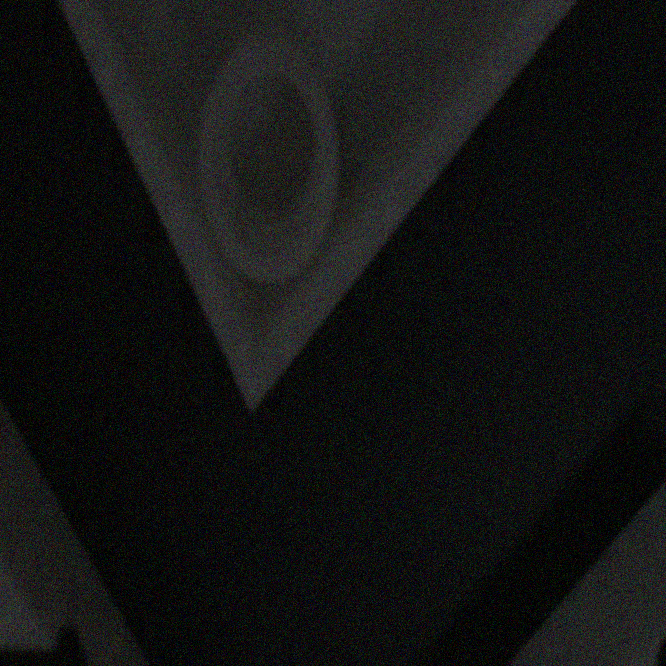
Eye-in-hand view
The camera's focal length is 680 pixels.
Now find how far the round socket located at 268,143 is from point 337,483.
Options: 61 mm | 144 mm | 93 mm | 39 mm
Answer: 61 mm
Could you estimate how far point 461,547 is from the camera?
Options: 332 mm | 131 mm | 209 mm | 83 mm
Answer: 209 mm
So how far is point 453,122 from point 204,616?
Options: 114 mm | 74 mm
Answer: 114 mm
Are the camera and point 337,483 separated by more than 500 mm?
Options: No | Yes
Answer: No
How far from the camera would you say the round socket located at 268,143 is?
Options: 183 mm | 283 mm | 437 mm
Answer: 183 mm
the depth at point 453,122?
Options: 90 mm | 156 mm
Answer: 156 mm
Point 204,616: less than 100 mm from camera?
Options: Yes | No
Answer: No
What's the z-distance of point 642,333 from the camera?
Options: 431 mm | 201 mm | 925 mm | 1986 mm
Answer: 201 mm
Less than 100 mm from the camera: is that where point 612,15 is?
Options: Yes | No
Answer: No
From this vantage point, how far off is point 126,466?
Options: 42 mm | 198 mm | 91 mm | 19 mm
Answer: 198 mm
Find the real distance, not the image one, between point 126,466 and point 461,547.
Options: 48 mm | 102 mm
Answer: 102 mm
